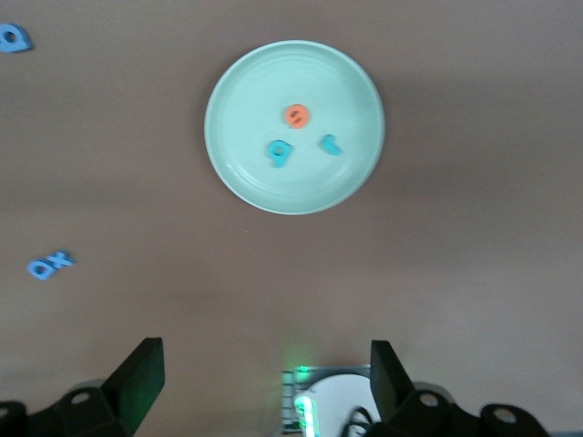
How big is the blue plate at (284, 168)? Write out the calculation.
Actual size: about 19.8 cm
Edges: (205, 127), (383, 127)
Size in pixels = 383 - 205 = 178 px
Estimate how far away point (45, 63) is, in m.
0.37
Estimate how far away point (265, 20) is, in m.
0.36
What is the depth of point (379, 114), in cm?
38.6
